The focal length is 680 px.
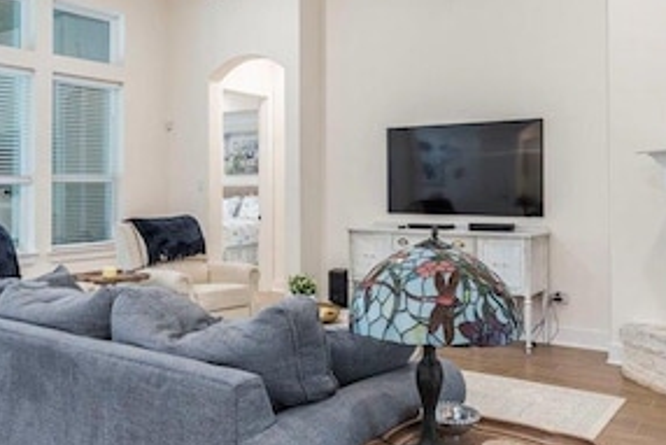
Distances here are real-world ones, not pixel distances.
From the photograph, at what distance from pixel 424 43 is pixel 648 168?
2160mm

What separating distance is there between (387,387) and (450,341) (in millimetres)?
508

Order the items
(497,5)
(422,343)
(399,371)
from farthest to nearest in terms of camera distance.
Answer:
1. (497,5)
2. (399,371)
3. (422,343)

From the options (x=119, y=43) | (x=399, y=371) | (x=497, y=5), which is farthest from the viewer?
(x=119, y=43)

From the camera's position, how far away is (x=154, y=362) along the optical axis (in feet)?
5.44

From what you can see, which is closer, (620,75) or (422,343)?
(422,343)

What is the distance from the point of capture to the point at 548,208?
5469 millimetres

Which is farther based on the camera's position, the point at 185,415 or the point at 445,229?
the point at 445,229

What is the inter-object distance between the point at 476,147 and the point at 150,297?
13.8 feet

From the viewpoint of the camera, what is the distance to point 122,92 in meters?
6.79

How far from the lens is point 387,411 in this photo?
1.90m

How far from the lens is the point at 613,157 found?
4816 mm

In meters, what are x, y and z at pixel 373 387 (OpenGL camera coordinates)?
(0.11, -0.45, -1.93)

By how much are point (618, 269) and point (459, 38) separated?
7.40 ft

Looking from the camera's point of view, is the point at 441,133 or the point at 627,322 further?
the point at 441,133

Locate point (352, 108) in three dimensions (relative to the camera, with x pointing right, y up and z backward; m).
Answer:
(0.17, 1.08, -6.36)

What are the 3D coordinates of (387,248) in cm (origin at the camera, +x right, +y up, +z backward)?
(44, -20, -576)

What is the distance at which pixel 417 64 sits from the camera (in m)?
5.98

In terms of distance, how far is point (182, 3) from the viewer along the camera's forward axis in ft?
23.1

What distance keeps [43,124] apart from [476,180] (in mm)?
3863

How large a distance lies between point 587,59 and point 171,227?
3668mm

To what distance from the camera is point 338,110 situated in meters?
6.45

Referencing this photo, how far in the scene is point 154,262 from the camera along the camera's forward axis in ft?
18.8
